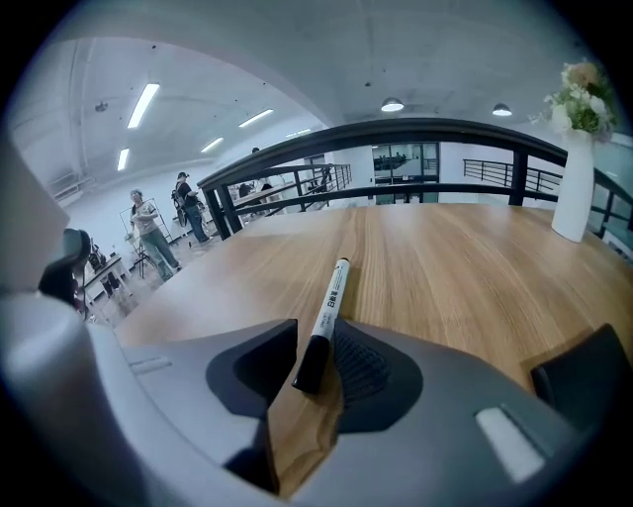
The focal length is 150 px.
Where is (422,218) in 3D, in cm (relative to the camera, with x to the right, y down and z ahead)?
(23.1, -6.3, 28.2)

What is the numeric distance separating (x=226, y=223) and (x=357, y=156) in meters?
6.25

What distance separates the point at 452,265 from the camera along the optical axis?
0.15 metres

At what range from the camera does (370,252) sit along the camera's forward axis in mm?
215

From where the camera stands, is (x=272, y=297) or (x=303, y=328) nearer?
(x=303, y=328)

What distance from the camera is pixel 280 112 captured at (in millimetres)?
3374

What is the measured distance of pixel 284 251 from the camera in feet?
0.90

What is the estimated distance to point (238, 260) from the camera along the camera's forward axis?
27.4 centimetres

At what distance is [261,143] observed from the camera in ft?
13.47

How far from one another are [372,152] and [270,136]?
4.07m

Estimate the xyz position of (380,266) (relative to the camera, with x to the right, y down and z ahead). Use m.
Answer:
(0.081, 0.025, 0.181)

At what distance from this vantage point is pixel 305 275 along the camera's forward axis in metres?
0.20

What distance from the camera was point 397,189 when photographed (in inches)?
19.36

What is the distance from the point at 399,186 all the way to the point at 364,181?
20.943ft

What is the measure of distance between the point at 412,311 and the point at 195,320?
24.9 cm

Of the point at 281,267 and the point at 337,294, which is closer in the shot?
the point at 337,294

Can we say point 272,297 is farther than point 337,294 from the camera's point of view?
Yes
